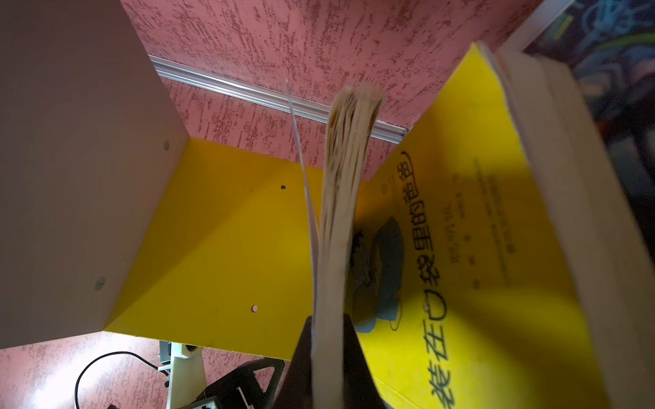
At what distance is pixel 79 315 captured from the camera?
17.3 centimetres

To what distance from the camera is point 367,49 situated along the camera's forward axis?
0.380 meters

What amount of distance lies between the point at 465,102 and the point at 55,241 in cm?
24.3

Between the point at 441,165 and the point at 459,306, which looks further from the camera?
the point at 441,165

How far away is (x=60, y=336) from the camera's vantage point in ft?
0.524

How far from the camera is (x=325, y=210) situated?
85 mm

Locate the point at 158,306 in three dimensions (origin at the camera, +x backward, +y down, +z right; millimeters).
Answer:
(-213, 93, -152)

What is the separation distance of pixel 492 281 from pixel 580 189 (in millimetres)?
37

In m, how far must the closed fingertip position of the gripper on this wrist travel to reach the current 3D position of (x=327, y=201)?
0.050

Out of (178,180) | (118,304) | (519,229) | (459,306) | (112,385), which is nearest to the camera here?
(519,229)

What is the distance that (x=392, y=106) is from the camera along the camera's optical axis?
0.558 m

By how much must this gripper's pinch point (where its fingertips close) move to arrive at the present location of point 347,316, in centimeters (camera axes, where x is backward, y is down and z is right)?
(0.4, -0.7, 1.0)

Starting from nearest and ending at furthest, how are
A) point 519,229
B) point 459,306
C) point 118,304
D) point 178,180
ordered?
point 519,229
point 459,306
point 118,304
point 178,180

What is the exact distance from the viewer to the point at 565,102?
0.088 metres

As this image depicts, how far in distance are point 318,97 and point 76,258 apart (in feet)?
1.792

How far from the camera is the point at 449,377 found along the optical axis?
0.092m

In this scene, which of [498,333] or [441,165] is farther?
[441,165]

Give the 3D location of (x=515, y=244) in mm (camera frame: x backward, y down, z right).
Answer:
(-74, 14, 62)

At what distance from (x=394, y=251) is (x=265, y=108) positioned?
601mm

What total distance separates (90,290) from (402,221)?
240mm

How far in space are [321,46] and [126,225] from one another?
1.220ft

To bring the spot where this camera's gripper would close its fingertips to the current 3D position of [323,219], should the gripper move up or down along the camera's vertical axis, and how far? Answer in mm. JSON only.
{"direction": "up", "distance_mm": 43}

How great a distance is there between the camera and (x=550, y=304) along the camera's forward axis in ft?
0.206

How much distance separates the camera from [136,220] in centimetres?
21.7

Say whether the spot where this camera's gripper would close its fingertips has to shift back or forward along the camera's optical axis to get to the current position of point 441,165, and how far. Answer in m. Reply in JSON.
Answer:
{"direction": "forward", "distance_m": 0.019}

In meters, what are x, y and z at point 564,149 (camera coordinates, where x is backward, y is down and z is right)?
(-0.077, -0.015, 0.081)

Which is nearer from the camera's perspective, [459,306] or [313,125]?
[459,306]
